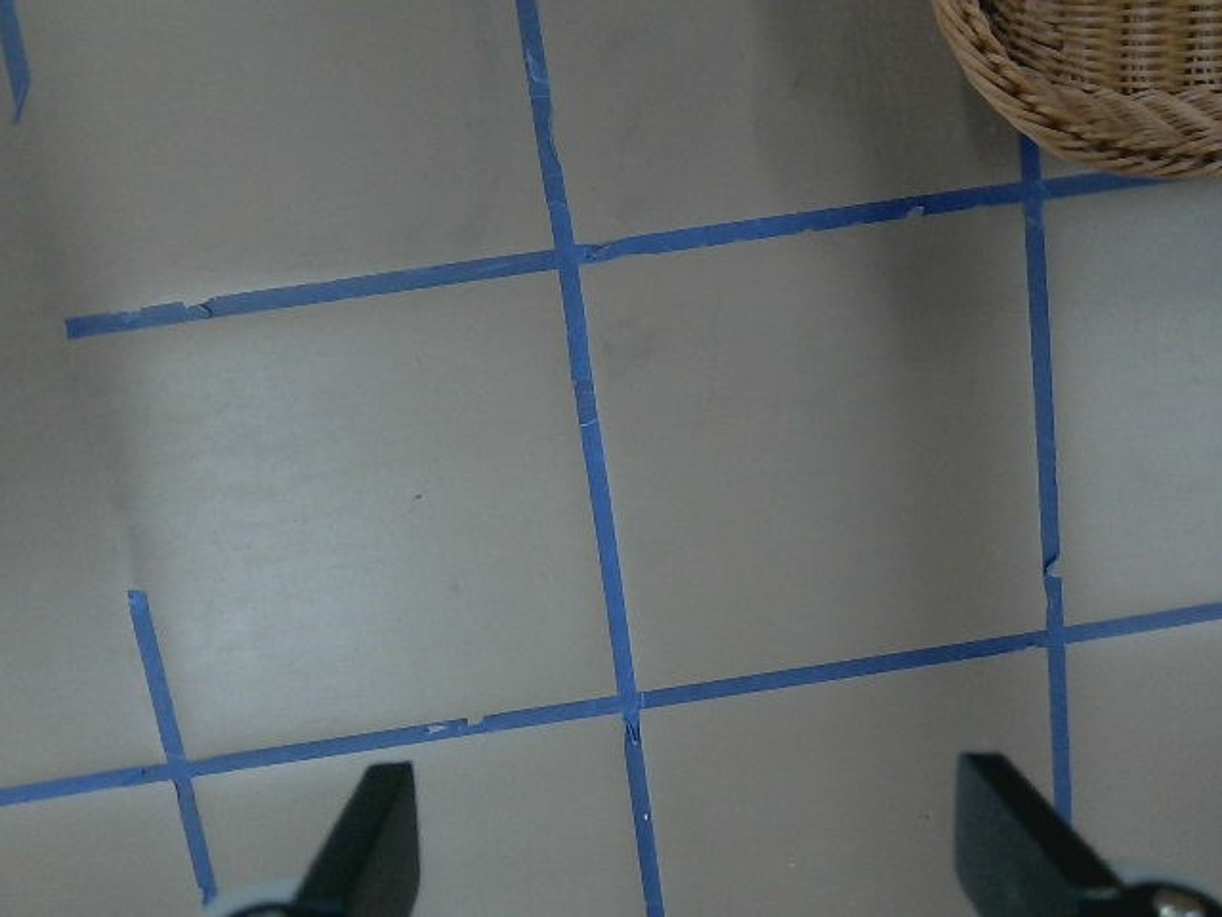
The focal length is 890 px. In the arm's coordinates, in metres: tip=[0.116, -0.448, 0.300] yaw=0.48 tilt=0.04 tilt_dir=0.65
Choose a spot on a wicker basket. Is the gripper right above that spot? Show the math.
Wicker basket: pixel (1087, 86)
Spot straight below the gripper: (616, 509)
Gap right in the picture ≈ 0.229 m
Gap up in the picture ≈ 0.202 m
Picture right, in the arm's axes = (cos(yaw), sin(yaw)) = (cos(0.48), sin(0.48)) = (0.887, 0.462)
Picture up, in the arm's axes = (-sin(yaw), cos(yaw)) = (-0.462, 0.887)
Move = gap right × picture right + gap up × picture up = 0.229 × (0.887, 0.462) + 0.202 × (-0.462, 0.887) = (0.110, 0.285) m
Target = tip + move = (0.116, -0.448) + (0.110, 0.285) = (0.226, -0.163) m
Length of the move = √(0.110² + 0.285²) = 0.305 m
Lined up (within 0.02 m)? 0.305 ≥ 0.02, so no
